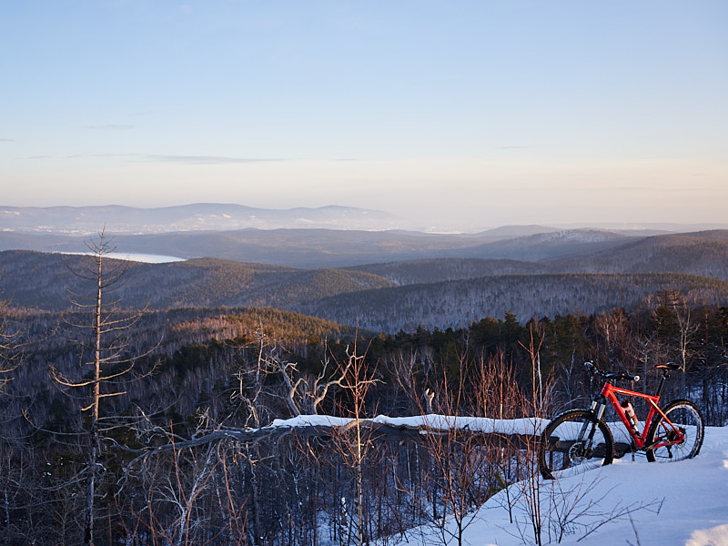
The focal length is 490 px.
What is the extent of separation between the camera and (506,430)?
7.18m

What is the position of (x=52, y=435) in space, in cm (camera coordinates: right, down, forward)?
(-2012, 1049, 3091)

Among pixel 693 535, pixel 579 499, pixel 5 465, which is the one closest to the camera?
pixel 693 535

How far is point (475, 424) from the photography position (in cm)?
733

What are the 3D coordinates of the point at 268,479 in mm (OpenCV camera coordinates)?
(-4032, 8716, 20559)

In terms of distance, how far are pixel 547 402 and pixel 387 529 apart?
306 cm

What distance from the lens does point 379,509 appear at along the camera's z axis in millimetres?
6158

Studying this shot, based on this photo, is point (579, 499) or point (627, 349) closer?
point (579, 499)

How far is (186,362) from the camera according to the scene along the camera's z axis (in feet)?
190

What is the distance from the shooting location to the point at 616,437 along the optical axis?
7.46 metres

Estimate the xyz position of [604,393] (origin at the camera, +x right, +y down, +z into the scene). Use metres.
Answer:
(3.10, 1.56, 6.43)

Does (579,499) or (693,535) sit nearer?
(693,535)

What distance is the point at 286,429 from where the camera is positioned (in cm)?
886

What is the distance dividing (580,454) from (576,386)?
2849 cm

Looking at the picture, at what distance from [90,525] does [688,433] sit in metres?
14.8

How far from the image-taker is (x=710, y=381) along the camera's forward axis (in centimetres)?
3532

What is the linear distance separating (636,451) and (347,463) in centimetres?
410

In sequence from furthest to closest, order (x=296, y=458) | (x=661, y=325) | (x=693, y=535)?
(x=661, y=325)
(x=296, y=458)
(x=693, y=535)

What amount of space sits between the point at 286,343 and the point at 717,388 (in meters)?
45.9

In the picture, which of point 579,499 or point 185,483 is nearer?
point 579,499

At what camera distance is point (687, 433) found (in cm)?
723

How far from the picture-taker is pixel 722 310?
3452 centimetres

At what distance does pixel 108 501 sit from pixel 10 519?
377 inches
